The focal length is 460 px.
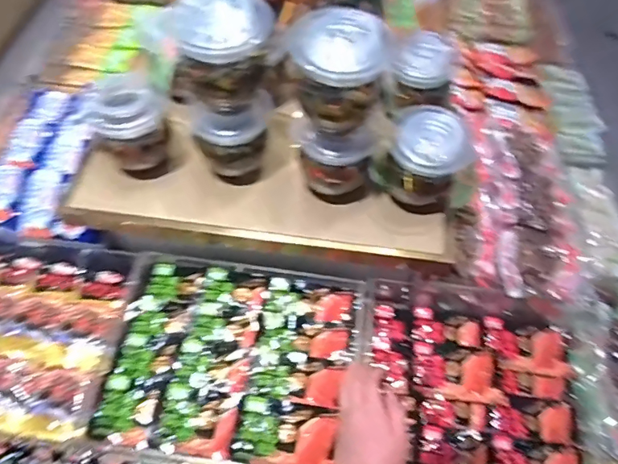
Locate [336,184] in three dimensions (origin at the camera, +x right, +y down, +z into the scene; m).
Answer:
(0.031, -0.054, 0.526)

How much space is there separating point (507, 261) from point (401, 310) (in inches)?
6.09

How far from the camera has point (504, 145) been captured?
70.4 centimetres

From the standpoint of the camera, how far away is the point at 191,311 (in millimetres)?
590

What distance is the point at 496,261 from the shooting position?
618 mm

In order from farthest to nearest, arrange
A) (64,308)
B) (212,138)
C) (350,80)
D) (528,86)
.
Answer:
(528,86)
(64,308)
(212,138)
(350,80)

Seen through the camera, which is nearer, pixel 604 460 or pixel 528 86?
pixel 604 460

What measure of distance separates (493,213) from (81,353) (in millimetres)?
565

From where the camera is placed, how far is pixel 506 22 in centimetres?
97.2

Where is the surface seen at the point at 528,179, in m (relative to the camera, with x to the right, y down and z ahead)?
(0.314, -0.075, 0.666)

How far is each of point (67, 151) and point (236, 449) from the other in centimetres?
49.1

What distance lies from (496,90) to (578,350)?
0.45 meters

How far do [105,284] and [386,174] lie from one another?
15.52 inches

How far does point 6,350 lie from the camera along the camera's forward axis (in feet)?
1.84

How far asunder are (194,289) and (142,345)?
93 mm

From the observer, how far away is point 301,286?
2.018 ft

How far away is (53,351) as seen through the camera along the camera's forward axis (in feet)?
1.85

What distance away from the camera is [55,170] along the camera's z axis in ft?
2.21

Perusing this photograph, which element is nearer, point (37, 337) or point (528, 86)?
point (37, 337)

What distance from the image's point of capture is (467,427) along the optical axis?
58.2cm

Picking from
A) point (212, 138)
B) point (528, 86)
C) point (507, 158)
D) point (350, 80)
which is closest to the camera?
point (350, 80)

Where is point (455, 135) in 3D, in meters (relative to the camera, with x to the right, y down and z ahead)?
(0.163, -0.107, 0.519)

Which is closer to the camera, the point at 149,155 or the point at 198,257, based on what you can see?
the point at 149,155
